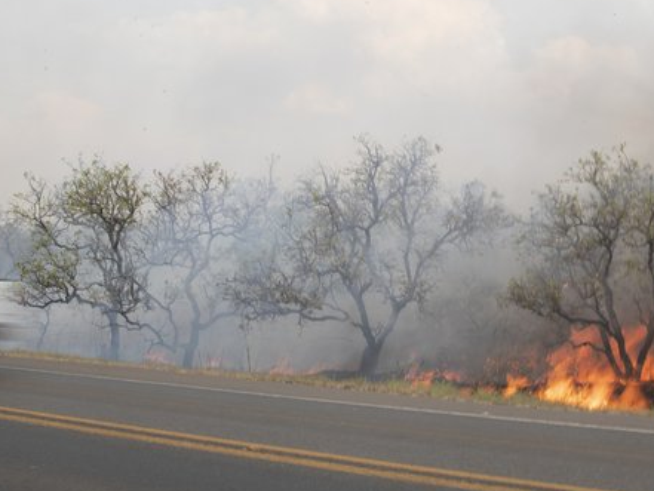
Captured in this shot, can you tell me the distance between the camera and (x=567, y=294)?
39676 millimetres

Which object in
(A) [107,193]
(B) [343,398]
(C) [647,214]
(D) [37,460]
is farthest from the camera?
(A) [107,193]

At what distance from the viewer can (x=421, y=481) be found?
6.98m

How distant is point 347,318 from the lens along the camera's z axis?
139 feet

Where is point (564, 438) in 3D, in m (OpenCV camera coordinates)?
(2.14, 1.75, 9.16)

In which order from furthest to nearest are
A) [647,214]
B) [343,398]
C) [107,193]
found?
[107,193] → [647,214] → [343,398]

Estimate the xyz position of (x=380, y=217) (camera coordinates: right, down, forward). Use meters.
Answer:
(2.32, -1.21, 44.22)

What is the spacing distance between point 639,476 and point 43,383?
9.12 metres

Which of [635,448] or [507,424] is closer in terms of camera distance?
[635,448]

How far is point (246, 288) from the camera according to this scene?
4345 centimetres

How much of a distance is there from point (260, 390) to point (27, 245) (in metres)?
42.1

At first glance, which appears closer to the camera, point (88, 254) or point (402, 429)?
point (402, 429)

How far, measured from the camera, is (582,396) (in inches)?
1255

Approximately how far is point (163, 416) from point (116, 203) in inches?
1365

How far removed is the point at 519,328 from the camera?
5147 cm

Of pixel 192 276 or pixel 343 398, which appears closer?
pixel 343 398

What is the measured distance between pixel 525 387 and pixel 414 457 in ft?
101

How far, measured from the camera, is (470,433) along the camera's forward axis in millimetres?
9443

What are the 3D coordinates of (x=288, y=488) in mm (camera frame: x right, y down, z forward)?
(-245, 1590, 6799)

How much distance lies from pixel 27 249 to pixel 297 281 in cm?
1532

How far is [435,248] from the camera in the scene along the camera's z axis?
43263mm

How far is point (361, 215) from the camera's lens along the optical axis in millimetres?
44050

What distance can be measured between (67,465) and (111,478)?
662 millimetres
